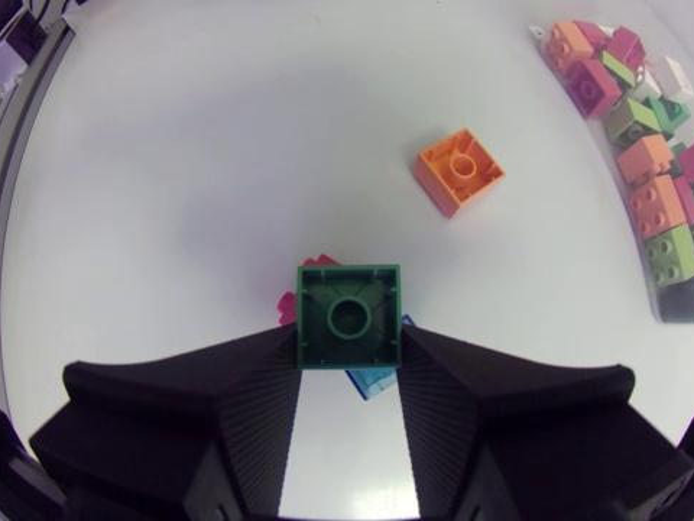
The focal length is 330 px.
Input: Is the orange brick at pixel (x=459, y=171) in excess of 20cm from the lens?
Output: No
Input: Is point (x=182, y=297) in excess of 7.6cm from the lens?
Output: Yes
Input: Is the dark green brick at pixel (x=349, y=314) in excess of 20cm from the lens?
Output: No
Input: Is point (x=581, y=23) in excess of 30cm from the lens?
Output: No
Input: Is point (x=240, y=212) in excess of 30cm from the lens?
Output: No
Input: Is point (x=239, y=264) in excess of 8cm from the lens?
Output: Yes
